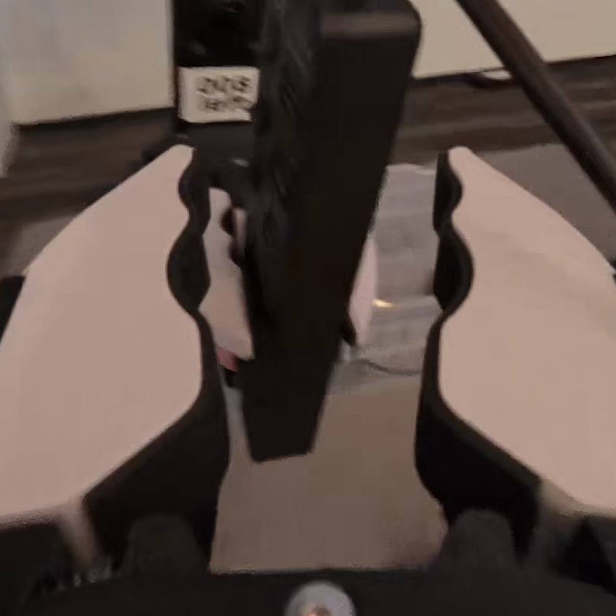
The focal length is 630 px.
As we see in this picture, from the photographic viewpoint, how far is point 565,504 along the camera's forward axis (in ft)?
0.219

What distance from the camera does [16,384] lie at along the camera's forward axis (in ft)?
0.261

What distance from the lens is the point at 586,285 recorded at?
0.090m

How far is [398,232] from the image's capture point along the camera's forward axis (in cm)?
65.5

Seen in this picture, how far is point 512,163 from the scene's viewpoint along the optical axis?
83.5cm

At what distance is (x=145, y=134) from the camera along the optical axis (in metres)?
2.768

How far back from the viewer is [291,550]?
449 millimetres

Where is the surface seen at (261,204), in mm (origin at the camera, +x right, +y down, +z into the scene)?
(-12, -29, 166)

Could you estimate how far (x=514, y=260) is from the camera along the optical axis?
9.4 cm

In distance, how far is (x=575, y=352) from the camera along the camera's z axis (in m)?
0.081
